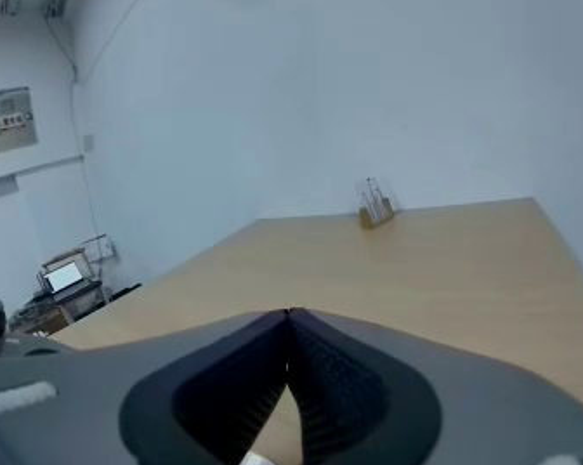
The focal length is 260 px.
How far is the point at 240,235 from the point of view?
964 millimetres

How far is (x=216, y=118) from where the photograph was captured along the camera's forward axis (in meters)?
1.007

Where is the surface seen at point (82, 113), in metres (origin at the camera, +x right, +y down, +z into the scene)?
(-1.864, -0.973, 1.799)

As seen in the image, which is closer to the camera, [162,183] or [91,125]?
[162,183]

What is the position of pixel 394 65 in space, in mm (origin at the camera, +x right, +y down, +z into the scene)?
(283, -444, 587)

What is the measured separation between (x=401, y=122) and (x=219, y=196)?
2.755 ft

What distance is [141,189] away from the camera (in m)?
1.588

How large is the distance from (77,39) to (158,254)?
2006 mm

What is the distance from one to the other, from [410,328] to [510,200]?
19.96 inches

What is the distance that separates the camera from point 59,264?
1677 millimetres

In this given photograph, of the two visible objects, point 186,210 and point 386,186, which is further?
point 186,210

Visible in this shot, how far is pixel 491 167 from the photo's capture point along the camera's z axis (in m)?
0.569

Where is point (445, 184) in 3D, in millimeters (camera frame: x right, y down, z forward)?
(427, -122, 657)

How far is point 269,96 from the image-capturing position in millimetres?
832

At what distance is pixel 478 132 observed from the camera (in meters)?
0.554

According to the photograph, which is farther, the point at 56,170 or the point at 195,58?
the point at 56,170

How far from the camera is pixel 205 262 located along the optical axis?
795 millimetres

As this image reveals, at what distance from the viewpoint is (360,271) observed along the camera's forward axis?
532 mm

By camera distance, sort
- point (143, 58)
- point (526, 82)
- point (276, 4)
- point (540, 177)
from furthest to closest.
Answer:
point (143, 58), point (276, 4), point (540, 177), point (526, 82)

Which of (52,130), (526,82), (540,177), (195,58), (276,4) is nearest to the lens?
(526,82)

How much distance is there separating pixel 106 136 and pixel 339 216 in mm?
1851

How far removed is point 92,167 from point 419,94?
2535 mm

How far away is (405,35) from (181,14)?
99.0 centimetres
